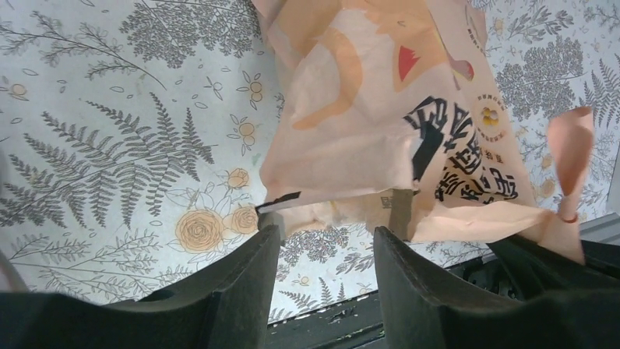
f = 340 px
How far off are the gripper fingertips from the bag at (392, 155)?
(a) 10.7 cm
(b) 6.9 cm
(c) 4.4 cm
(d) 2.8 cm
c
